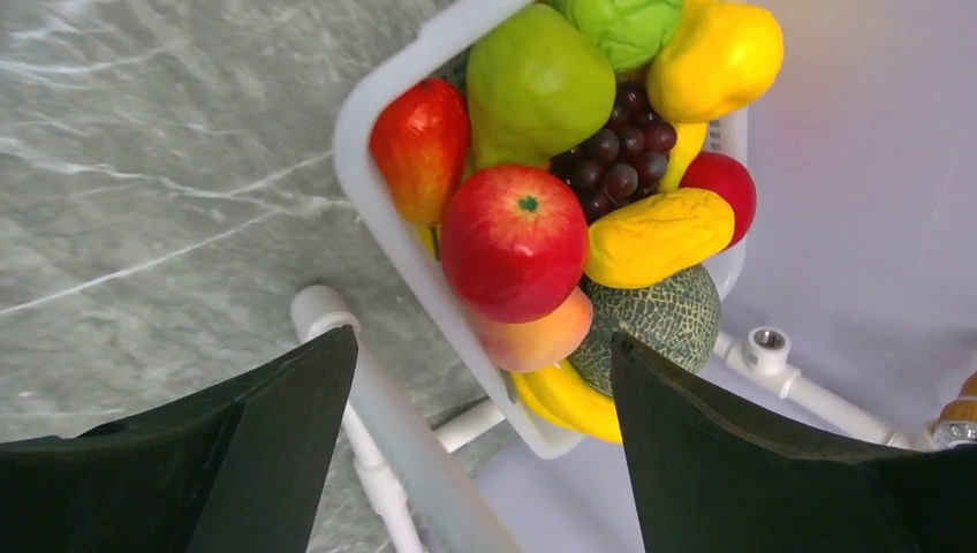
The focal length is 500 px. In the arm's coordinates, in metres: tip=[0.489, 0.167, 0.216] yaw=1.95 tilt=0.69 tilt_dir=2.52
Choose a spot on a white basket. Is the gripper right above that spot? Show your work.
White basket: pixel (379, 196)
Where the gripper would land: (292, 166)
Error right in the picture ≈ 0.013 m
Error up in the picture ≈ 0.010 m (measured in the arm's xy plane; from this camera angle, the point appears below the landing spot)
Picture right, in the arm's axes = (cos(yaw), sin(yaw)) = (cos(1.95), sin(1.95)) = (-0.370, 0.929)
Picture up, in the arm's axes = (-sin(yaw), cos(yaw)) = (-0.929, -0.370)
Move = error right * picture right + error up * picture up = 0.013 * (-0.370, 0.929) + 0.010 * (-0.929, -0.370) = (-0.014, 0.008) m
New position = tip + move = (0.489, 0.167) + (-0.014, 0.008) = (0.475, 0.175) m
Distance to move = sqrt((-0.014)^2 + 0.008^2) = 0.016 m
Lined up (within 0.02 m)? 0.016 < 0.02, so yes
